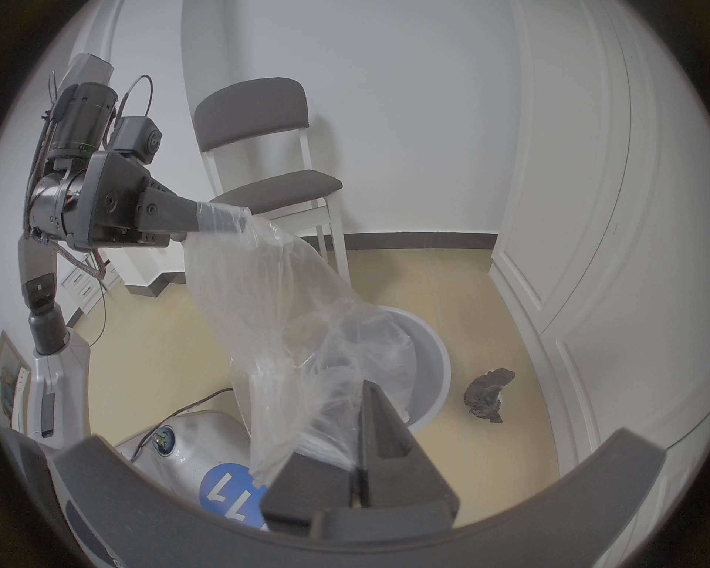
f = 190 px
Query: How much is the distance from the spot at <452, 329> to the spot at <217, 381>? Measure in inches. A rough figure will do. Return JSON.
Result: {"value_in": 31}
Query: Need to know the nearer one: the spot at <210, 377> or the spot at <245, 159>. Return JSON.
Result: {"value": "spot at <210, 377>"}
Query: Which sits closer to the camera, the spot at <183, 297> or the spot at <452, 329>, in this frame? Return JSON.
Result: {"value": "spot at <452, 329>"}
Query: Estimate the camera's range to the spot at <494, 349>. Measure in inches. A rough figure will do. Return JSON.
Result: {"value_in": 19}
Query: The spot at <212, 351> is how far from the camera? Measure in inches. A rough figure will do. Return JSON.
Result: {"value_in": 23}
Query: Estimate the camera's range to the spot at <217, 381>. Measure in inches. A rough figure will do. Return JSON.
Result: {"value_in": 19}
